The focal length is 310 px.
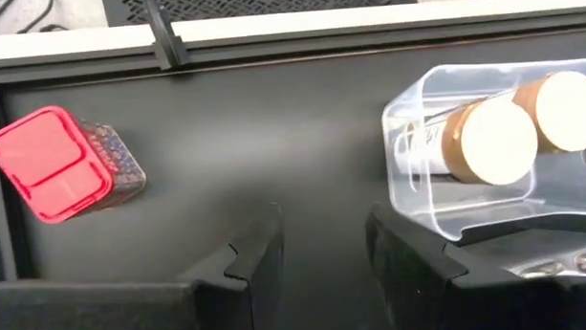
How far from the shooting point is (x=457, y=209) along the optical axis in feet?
1.04

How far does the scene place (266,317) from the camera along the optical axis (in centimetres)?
7.4

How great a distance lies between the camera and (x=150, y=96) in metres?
0.28

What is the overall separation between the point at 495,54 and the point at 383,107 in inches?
6.06

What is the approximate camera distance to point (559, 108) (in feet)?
0.71

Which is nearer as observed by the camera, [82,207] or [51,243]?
[82,207]

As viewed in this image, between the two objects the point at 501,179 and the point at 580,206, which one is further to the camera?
the point at 580,206

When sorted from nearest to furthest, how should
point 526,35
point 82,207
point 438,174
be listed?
point 82,207 < point 438,174 < point 526,35

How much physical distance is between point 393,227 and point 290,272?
0.23 m

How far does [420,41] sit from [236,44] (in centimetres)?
18.9

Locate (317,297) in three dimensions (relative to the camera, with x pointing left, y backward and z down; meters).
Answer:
(-0.024, -0.304, 0.131)

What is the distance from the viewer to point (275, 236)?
0.08m

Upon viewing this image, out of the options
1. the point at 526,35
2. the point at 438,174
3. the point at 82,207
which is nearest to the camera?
the point at 82,207

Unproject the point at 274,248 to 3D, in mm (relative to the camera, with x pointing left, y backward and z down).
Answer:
(5, -80, 21)

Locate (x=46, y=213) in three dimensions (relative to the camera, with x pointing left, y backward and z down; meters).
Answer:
(0.152, -0.190, 0.030)

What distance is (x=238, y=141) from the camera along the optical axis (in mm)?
296

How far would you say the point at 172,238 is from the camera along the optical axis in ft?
0.92

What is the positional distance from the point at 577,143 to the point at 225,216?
286mm

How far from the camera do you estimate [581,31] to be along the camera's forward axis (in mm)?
369

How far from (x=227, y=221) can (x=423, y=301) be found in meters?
0.24

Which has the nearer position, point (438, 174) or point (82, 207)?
point (82, 207)

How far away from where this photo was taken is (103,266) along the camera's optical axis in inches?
10.56

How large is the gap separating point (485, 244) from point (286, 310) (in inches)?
8.63
